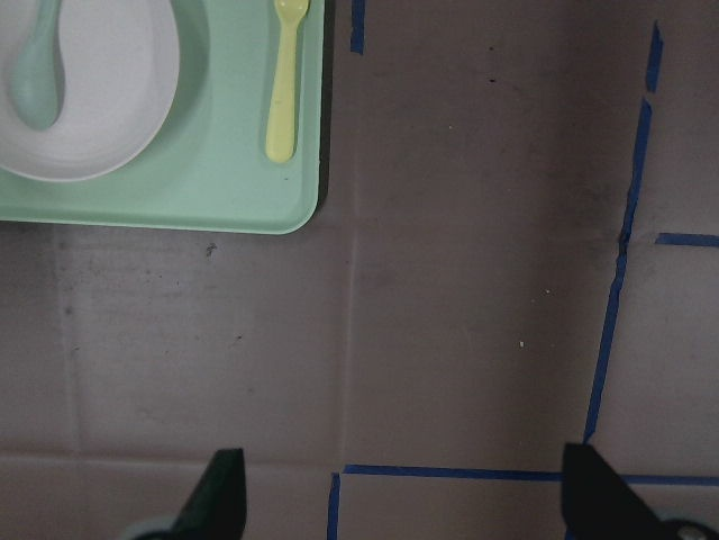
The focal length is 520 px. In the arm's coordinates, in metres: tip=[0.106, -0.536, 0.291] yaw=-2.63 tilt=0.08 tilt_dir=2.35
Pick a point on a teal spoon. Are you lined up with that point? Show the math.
Teal spoon: at (36, 79)
Where the gripper would land: (371, 279)
Offset right in the picture ≈ -0.254 m
Offset up in the picture ≈ 0.168 m
Picture right, in the arm's axes = (cos(yaw), sin(yaw)) = (cos(-2.63), sin(-2.63)) = (-0.872, -0.490)
Picture up, in the arm's axes = (-sin(yaw), cos(yaw)) = (0.490, -0.872)
Move = offset right × picture right + offset up × picture up = -0.254 × (-0.872, -0.490) + 0.168 × (0.490, -0.872) = (0.304, -0.022) m
Goal = tip + move = (0.106, -0.536) + (0.304, -0.022) = (0.410, -0.558) m
Length of the move = √(0.304² + (-0.022)²) = 0.305 m
Lined up (within 0.02 m)? 0.305 ≥ 0.02, so no
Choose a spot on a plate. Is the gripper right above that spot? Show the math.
Plate: at (118, 45)
Where the gripper would land: (371, 279)
Offset right in the picture ≈ -0.189 m
Offset up in the picture ≈ 0.191 m
Picture right, in the arm's axes = (cos(yaw), sin(yaw)) = (cos(-2.63), sin(-2.63)) = (-0.872, -0.490)
Picture up, in the arm's axes = (-sin(yaw), cos(yaw)) = (0.490, -0.872)
Move = offset right × picture right + offset up × picture up = -0.189 × (-0.872, -0.490) + 0.191 × (0.490, -0.872) = (0.258, -0.074) m
Goal = tip + move = (0.106, -0.536) + (0.258, -0.074) = (0.364, -0.610) m
Length of the move = √(0.258² + (-0.074)²) = 0.268 m
Lined up (within 0.02 m)? 0.268 ≥ 0.02, so no
